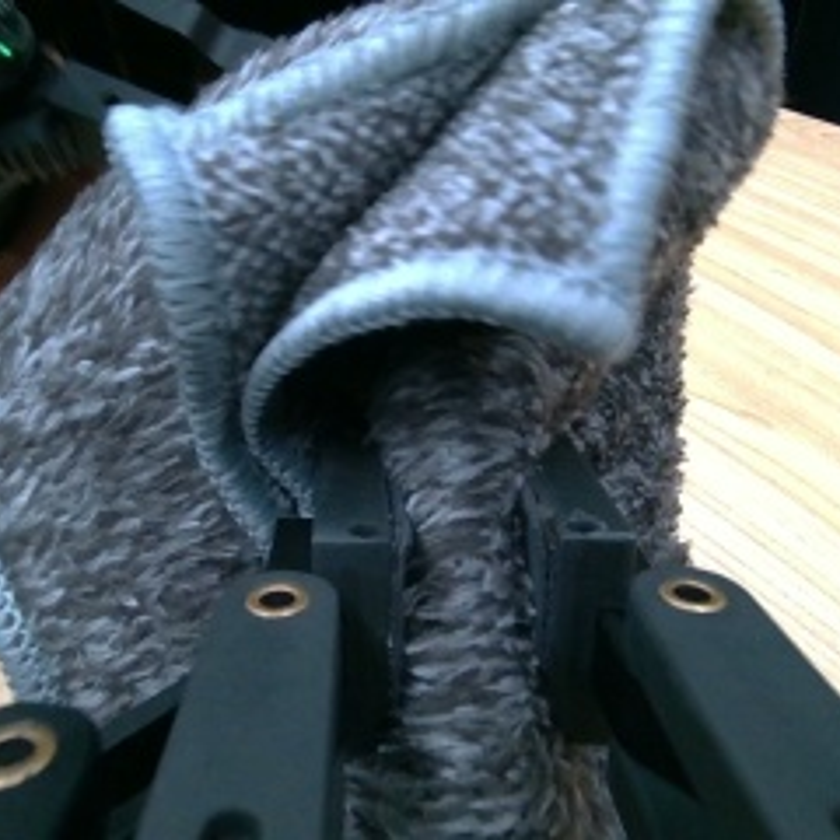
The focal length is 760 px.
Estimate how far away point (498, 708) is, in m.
0.080
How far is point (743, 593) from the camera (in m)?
0.071
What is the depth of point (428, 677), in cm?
8.1
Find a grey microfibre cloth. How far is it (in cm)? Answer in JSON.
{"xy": [372, 250], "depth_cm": 7.9}
